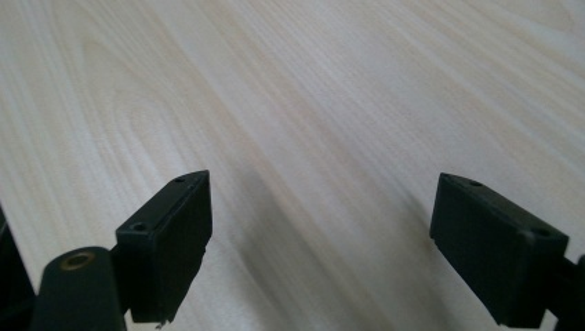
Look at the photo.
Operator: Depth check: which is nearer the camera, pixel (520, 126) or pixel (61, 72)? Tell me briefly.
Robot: Pixel (520, 126), by the look of it.
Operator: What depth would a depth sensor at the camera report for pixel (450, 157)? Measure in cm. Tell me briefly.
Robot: That's 11.4 centimetres.
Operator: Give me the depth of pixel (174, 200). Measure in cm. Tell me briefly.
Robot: Looks like 7.5 centimetres.
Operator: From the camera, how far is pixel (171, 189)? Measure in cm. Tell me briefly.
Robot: It's roughly 8.1 centimetres from the lens.
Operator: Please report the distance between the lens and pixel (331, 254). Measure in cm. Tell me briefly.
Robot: 11.2 centimetres.
